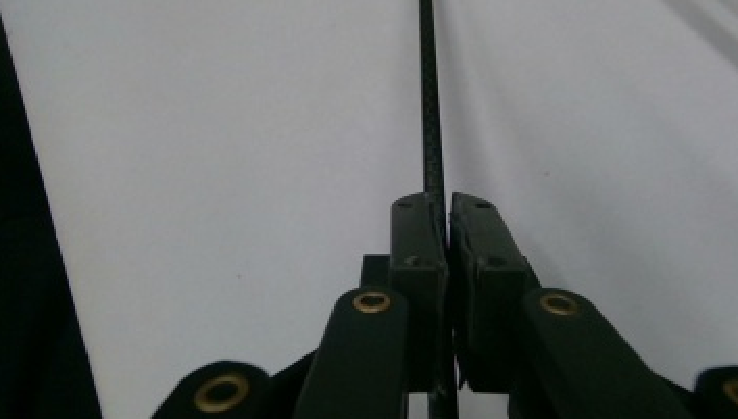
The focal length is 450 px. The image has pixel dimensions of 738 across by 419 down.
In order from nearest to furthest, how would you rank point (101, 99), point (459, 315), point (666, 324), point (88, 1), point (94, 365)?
point (459, 315) < point (666, 324) < point (94, 365) < point (101, 99) < point (88, 1)

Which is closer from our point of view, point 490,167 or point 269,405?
point 269,405

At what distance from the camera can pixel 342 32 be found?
17.8 cm

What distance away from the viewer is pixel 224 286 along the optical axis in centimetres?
14.7

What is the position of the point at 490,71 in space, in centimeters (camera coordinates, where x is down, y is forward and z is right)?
(-5.0, 16.0, 4.4)

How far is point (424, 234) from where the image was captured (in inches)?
3.26

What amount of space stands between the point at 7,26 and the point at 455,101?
206mm

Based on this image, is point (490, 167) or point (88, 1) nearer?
point (490, 167)

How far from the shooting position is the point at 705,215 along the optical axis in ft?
0.42

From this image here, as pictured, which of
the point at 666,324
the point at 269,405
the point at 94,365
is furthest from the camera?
the point at 94,365

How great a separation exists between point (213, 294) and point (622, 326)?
0.12 meters

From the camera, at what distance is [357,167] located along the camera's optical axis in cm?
15.5

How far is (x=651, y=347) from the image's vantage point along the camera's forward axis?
0.390 ft

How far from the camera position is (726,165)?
0.13 meters

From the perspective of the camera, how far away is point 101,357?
0.14 meters

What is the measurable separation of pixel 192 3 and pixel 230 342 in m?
0.15

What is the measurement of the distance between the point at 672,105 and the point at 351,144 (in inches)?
4.27

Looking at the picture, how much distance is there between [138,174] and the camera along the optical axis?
169 millimetres

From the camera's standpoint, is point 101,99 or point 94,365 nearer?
point 94,365

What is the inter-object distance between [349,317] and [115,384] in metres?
0.11

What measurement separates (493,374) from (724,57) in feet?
0.48

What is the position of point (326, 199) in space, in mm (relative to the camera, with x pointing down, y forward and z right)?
(-4, 152, -14)

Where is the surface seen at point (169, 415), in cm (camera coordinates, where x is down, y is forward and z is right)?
(2.3, 5.2, -2.2)
